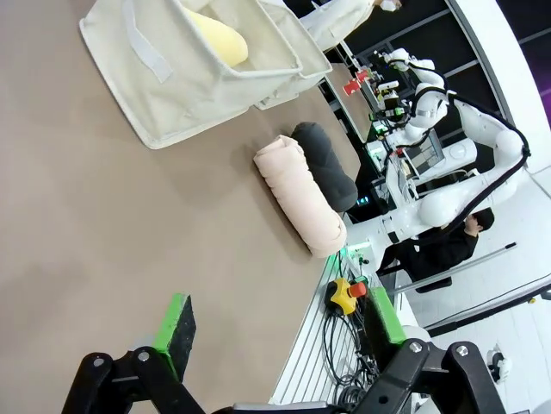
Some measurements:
From one end to the other, the cream towel is roughly 0.214 m.
For the cream towel, the width is 0.072 m.
The real-world distance between the cream towel near (301, 194) and the red emergency button near (344, 293) is approximately 0.427 m.
Checking the cream towel against the red emergency button, the one with less depth is the cream towel.
